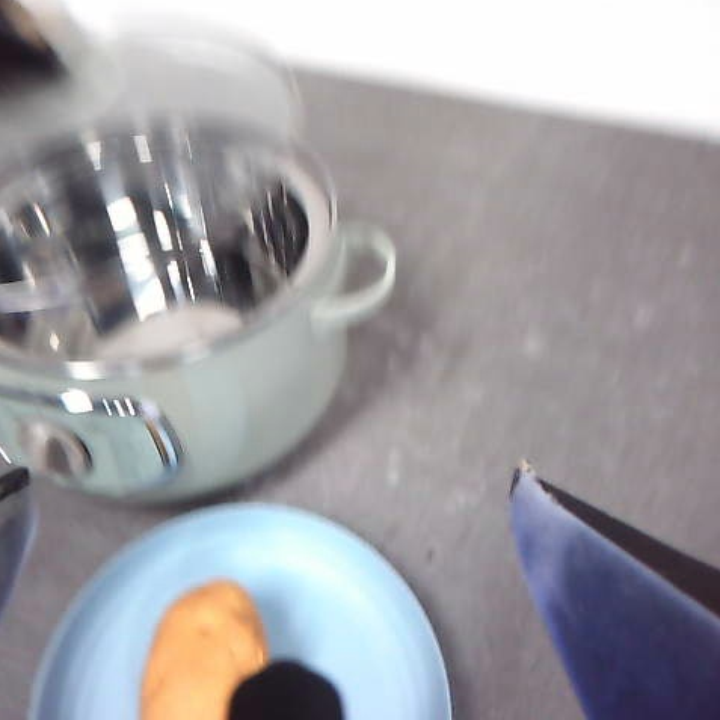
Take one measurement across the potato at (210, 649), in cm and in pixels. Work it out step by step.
True span ~ 5.3 cm
Opposite edges: (151, 649), (266, 649)
Span in the image = 266 - 151 = 115 px
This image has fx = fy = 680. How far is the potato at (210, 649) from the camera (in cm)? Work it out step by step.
Depth = focal length * true span / span in the image = 680 * 5.3 / 115 = 31.3 cm
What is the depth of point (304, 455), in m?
0.446
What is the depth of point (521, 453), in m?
0.434
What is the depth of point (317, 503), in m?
0.421
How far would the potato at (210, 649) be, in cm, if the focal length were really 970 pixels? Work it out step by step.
Depth = focal length * true span / span in the image = 970 * 5.3 / 115 = 44.7 cm
